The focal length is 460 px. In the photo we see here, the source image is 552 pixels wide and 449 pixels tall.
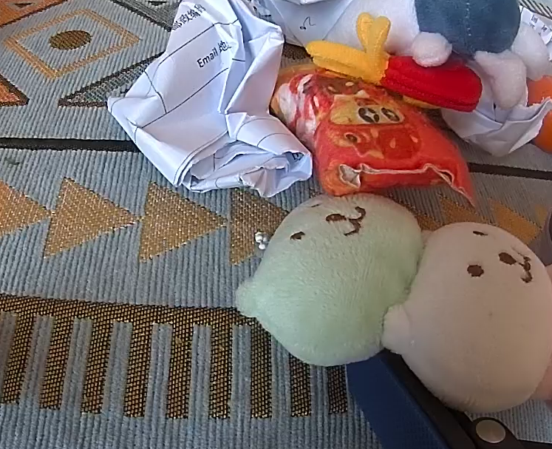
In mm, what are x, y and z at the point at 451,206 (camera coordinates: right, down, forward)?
(68, -6, 165)

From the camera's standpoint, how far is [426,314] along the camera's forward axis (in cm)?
9.2

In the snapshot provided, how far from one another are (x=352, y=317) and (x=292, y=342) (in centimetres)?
1.5

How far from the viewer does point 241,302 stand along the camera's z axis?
0.112 metres

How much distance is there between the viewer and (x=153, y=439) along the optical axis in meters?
0.099

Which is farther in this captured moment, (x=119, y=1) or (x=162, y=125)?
(x=119, y=1)

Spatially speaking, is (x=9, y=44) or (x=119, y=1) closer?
(x=9, y=44)

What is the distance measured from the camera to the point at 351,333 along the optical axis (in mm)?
98

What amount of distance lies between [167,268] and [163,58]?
0.205ft

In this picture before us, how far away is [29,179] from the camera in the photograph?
0.427 ft

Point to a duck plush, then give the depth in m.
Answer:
(443, 18), 0.130 m

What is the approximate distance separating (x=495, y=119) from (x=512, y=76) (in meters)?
0.025

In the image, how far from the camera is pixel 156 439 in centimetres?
9.9

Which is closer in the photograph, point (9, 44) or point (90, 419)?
point (90, 419)

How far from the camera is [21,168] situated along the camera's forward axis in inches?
5.19

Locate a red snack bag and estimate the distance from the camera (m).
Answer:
(372, 134), 0.123 m

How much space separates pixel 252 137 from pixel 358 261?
0.055 m

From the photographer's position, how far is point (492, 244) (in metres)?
0.097

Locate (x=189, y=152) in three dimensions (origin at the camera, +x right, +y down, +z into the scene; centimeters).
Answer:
(-2.5, -2.1, 12.8)
